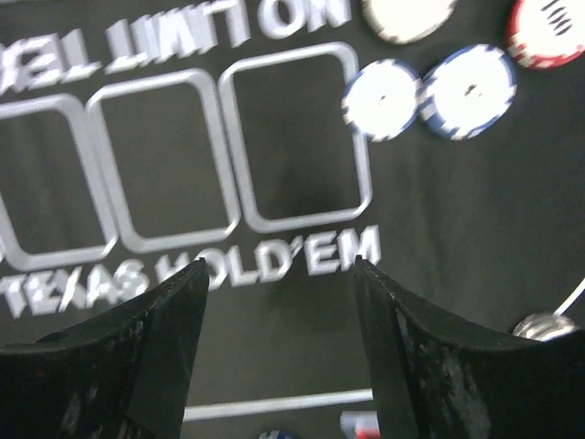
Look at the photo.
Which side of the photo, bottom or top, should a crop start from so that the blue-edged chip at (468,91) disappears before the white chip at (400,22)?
bottom

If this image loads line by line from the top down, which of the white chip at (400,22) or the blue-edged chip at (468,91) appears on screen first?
the white chip

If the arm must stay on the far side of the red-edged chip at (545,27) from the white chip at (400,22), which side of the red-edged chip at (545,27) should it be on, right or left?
right

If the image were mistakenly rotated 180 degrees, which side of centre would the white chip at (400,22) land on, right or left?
left

